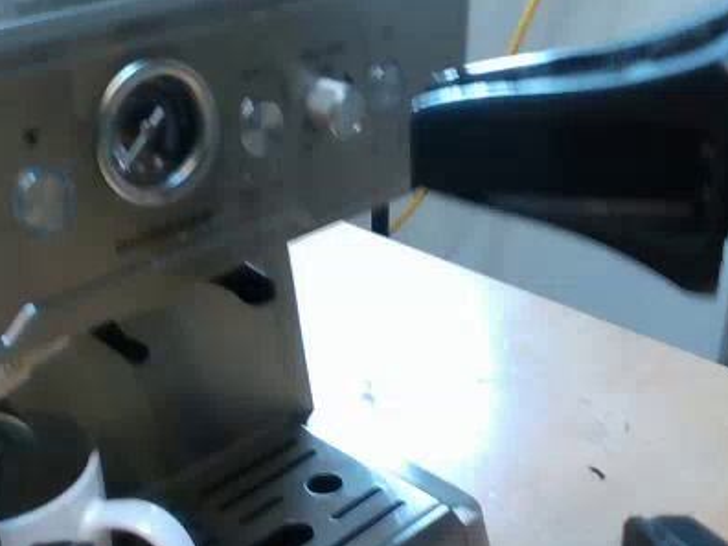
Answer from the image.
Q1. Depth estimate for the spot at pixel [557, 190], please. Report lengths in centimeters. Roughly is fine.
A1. 25 cm

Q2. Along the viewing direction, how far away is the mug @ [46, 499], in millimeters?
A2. 401 mm

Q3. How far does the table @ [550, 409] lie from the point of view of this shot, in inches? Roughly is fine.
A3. 28 in

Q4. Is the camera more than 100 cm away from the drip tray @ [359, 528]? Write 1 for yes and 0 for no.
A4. 0

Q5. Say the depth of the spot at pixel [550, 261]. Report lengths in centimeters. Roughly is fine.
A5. 166 cm

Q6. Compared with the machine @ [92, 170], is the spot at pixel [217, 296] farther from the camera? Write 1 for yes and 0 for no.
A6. 1

